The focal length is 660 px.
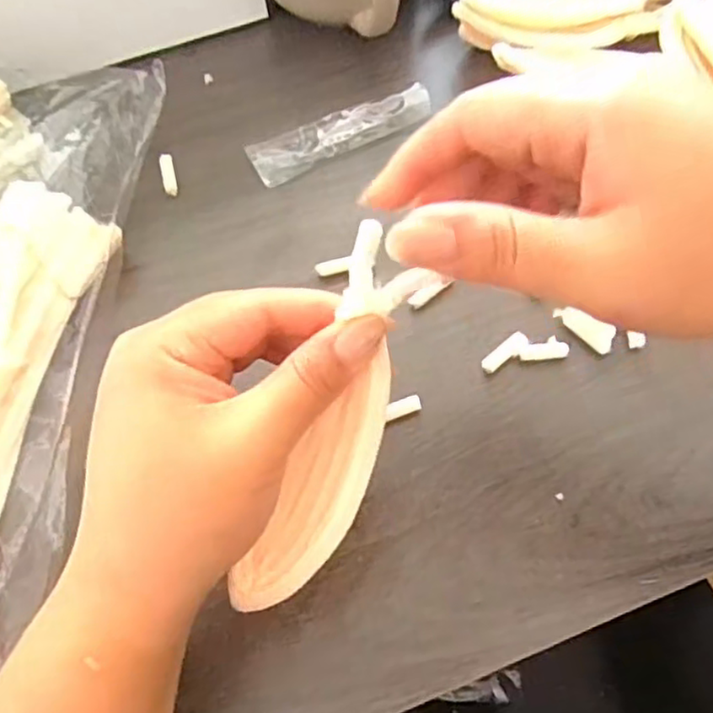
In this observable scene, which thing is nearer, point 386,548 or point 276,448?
point 276,448

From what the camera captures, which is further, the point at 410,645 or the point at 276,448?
the point at 410,645

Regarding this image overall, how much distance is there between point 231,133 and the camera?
1.362ft

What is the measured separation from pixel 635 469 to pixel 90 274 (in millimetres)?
282

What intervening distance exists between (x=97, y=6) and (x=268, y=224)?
0.605ft

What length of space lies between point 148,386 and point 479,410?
16.9cm

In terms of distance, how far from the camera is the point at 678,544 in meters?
0.28

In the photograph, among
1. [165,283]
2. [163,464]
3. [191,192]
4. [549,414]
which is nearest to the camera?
[163,464]

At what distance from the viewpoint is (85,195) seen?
349 millimetres

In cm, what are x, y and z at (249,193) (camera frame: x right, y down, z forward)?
(-6.3, -9.6, 39.1)

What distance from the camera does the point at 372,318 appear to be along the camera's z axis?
8.79 inches

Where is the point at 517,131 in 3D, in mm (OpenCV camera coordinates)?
(45, -63, 186)

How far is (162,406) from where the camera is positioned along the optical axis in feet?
0.66

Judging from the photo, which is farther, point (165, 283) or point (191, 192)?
point (191, 192)

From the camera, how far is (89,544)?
0.20 metres

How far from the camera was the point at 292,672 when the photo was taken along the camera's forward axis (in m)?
0.27

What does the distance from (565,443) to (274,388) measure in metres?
0.16

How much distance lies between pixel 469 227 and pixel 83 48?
1.170 ft

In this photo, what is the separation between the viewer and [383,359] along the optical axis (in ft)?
0.76

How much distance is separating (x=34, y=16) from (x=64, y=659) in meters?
0.37

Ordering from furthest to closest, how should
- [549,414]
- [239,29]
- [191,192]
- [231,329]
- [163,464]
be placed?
[239,29] > [191,192] > [549,414] > [231,329] > [163,464]

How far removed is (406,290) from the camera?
0.730 feet

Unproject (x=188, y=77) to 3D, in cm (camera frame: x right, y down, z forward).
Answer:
(-11.0, -18.3, 43.4)
